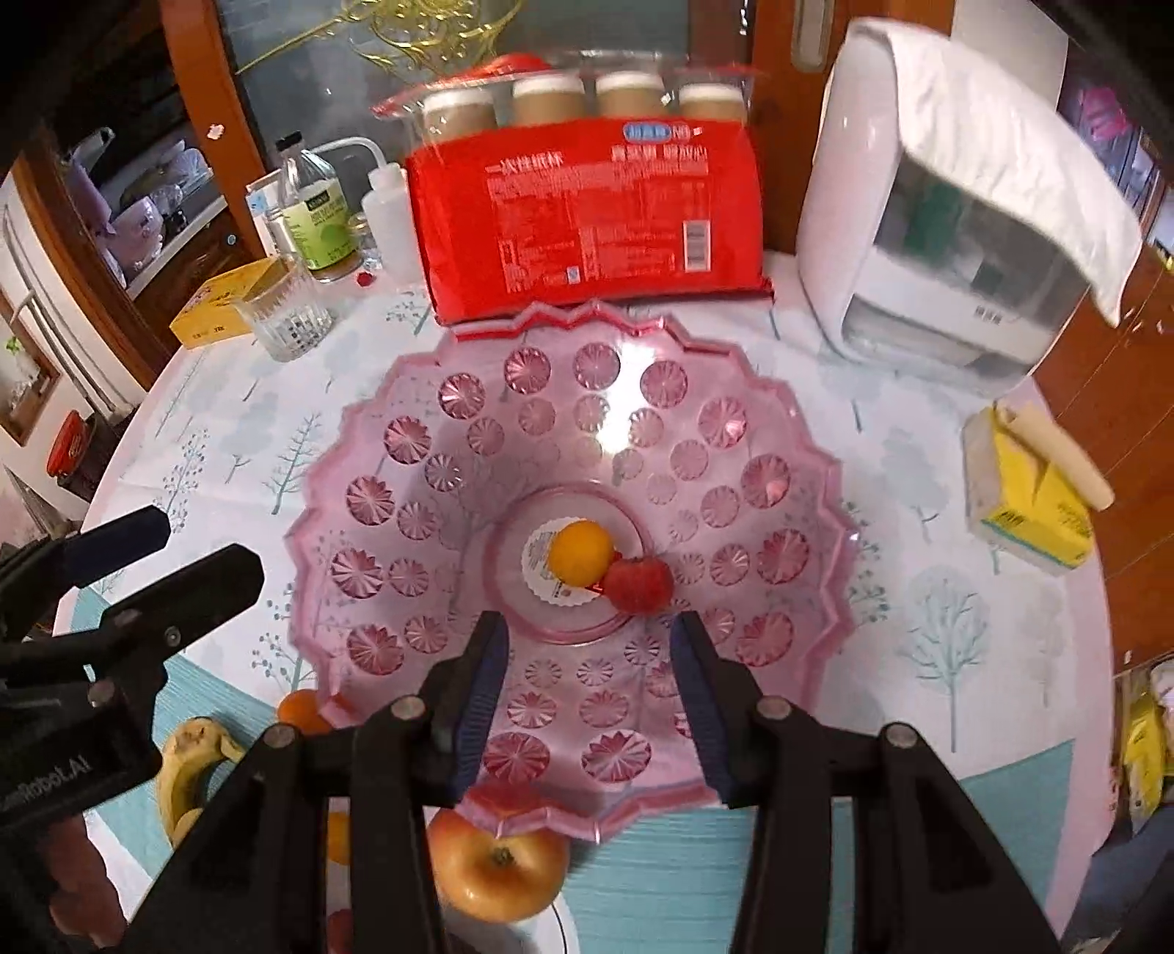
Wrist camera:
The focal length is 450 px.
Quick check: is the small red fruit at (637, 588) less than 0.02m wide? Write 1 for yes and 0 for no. 0
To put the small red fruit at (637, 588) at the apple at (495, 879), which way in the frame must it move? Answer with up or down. Down
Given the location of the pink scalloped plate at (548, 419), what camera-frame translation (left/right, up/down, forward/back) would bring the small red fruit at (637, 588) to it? 0.049m left / 0.094m up / 0.064m forward
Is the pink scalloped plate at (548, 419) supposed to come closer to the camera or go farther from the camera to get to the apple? Closer
